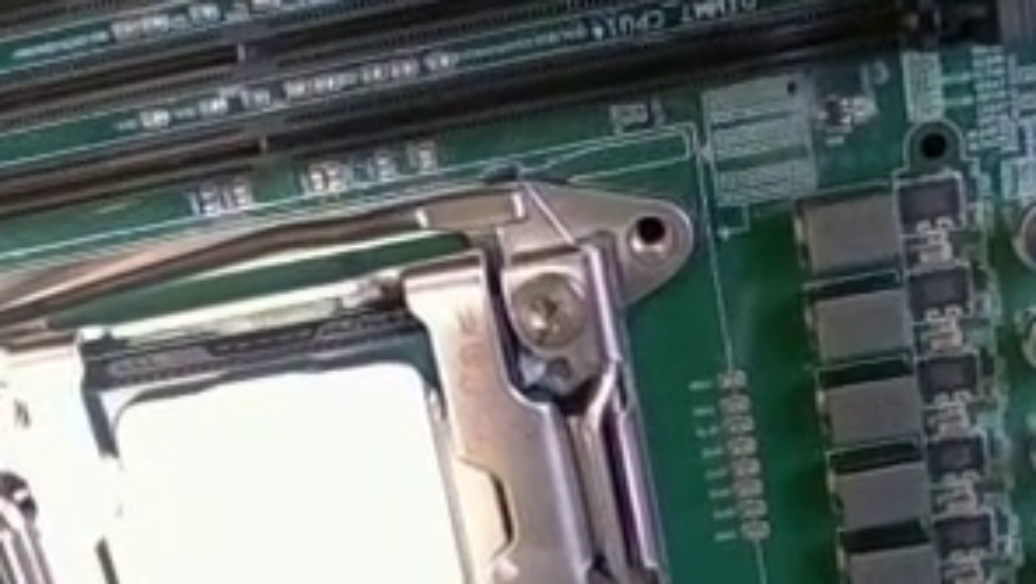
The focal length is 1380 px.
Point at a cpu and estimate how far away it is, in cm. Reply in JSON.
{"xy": [292, 529], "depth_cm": 16.6}
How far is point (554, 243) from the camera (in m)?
0.158
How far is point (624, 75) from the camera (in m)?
0.150
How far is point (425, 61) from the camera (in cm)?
15.1
